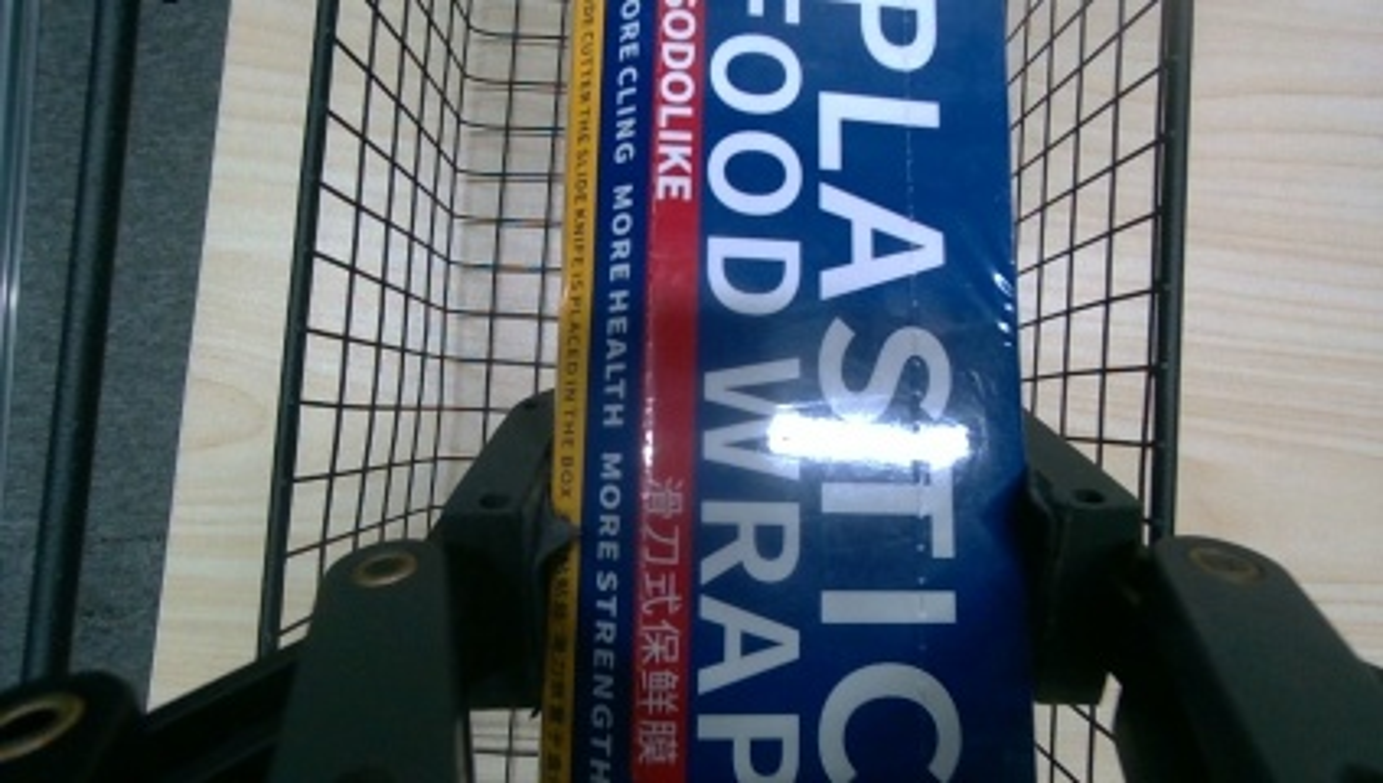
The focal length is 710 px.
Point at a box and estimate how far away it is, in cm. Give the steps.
Pixel: (790, 634)
Edges: (559, 389), (1016, 389)
Size in pixels = 1016 − 559 = 457 px
Actual size ≈ 5.1 cm
Depth = focal length × actual size / size in pixels = 710 × 5.1 / 457 = 7.9 cm
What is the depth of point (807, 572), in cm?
7.3
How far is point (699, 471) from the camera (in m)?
0.07
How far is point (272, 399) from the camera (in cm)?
19.2
